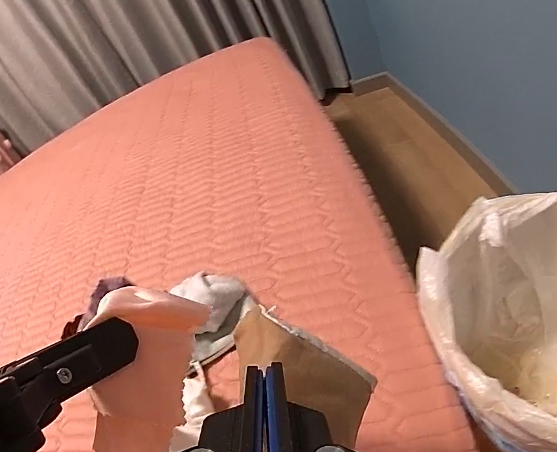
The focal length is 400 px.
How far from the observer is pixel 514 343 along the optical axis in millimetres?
437

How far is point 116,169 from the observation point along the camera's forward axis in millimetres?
778

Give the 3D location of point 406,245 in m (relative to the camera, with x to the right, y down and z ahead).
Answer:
(0.347, 0.048, 1.054)

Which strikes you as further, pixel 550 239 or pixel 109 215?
pixel 109 215

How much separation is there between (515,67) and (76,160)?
3.615 feet

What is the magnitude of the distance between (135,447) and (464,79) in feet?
3.96

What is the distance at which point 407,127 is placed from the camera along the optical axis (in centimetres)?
146.8

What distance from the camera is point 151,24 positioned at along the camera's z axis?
59.87 inches

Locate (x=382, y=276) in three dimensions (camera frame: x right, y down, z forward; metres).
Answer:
(0.098, 0.045, 0.366)

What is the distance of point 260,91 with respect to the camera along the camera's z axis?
2.638 ft

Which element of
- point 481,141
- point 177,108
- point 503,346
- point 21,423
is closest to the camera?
point 21,423

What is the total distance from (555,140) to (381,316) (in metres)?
0.69

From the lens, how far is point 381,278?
36.4 centimetres

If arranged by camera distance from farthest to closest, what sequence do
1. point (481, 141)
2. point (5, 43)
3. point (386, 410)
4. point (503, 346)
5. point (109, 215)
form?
1. point (5, 43)
2. point (481, 141)
3. point (109, 215)
4. point (503, 346)
5. point (386, 410)

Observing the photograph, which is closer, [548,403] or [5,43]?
[548,403]

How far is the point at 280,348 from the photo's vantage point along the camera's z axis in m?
0.14

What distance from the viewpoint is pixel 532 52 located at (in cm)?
66.4

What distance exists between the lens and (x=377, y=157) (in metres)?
1.40

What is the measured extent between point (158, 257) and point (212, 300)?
0.18m

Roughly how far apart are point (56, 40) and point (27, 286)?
1.35 m

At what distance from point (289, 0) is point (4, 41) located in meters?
1.28

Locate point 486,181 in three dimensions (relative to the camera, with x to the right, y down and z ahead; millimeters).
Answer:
(633, -153, 1107)
